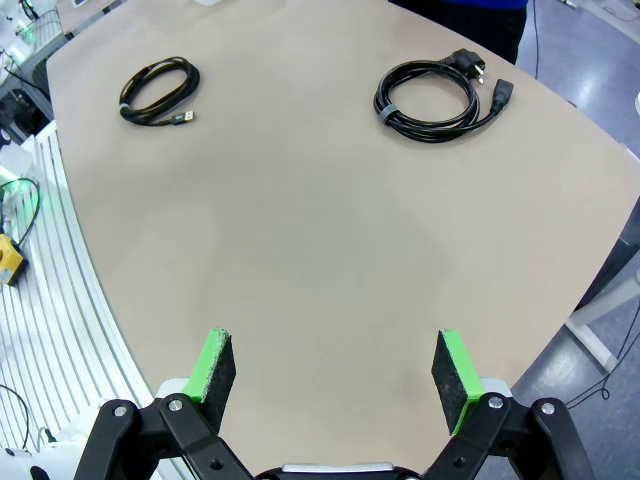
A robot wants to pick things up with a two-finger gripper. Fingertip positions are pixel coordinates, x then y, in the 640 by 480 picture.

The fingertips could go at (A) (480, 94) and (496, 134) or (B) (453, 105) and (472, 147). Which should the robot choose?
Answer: B

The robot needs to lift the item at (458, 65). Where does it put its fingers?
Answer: [[455, 110], [475, 141]]

